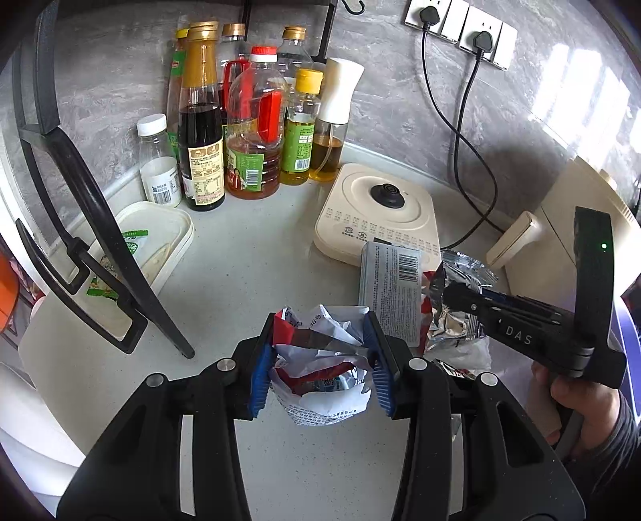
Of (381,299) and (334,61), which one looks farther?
(334,61)

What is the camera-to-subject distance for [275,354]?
0.326 ft

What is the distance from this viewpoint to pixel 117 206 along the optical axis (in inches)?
9.80

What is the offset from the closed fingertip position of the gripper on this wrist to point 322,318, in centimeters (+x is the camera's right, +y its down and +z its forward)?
(0.1, -0.8, -2.3)

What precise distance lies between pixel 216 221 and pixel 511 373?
456 mm

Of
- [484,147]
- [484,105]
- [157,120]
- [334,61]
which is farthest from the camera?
[484,147]

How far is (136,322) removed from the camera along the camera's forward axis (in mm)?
157

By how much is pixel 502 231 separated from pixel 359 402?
47.7 cm

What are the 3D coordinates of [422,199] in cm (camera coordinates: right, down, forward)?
(17.4, -9.8, 38.8)

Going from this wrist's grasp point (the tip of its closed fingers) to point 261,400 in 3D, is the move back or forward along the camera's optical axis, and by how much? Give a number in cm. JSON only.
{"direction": "back", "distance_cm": 5.7}

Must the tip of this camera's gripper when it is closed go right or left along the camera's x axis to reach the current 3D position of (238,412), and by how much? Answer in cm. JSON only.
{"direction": "left", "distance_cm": 2.5}

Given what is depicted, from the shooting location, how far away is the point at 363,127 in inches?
15.50

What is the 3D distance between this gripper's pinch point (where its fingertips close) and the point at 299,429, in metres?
0.121

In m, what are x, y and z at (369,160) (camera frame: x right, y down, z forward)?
(0.091, -0.177, 0.422)

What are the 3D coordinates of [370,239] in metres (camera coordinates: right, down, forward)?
(0.062, -0.022, 0.299)

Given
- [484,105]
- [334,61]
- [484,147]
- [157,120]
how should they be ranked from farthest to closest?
1. [484,147]
2. [484,105]
3. [334,61]
4. [157,120]

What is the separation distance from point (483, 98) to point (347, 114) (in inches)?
9.38

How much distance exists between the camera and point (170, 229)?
0.261 m

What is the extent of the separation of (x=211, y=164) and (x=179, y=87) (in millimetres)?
115

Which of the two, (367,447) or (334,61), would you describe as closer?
(367,447)

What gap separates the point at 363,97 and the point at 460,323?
1.231 ft

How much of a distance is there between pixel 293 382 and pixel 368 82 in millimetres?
428

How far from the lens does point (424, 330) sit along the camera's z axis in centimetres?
22.4

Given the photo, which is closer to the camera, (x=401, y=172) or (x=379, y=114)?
(x=379, y=114)

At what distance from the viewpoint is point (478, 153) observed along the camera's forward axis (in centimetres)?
34.6

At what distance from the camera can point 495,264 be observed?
311 mm

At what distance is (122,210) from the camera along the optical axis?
10.18 inches
